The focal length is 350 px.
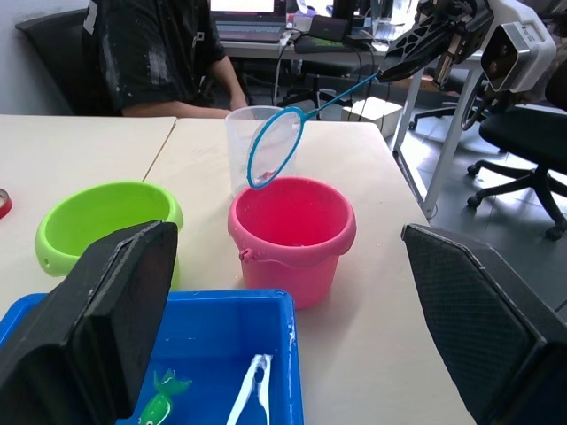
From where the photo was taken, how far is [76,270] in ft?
0.209

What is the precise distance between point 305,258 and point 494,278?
0.217 meters

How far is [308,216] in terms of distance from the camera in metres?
0.360

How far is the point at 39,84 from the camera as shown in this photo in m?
0.913

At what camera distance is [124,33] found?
2.665ft

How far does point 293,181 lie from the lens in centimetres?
35.5

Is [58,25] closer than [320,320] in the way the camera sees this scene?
No

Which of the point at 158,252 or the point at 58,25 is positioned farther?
the point at 58,25

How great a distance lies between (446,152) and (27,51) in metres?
1.356

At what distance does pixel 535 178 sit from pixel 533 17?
1497 mm

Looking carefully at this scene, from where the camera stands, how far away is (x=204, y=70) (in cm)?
108.5

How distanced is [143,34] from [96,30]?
139mm

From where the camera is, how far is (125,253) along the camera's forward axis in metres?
0.069

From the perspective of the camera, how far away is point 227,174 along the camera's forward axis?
544 mm

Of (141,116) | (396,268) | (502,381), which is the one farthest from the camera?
(141,116)

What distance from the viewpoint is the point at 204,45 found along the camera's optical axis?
1.042 meters

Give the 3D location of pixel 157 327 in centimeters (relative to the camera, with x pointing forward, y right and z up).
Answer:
(8.0, -2.9, -2.6)

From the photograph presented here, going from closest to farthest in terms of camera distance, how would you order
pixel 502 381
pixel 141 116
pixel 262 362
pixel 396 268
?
pixel 502 381
pixel 262 362
pixel 396 268
pixel 141 116

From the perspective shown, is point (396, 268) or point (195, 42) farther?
point (195, 42)

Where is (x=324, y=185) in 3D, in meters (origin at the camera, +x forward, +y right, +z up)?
(0.335, 0.040, 0.027)

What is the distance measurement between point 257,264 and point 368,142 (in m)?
0.433

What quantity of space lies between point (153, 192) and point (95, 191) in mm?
63

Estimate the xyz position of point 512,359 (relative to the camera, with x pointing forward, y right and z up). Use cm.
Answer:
(5.9, 3.9, -2.5)
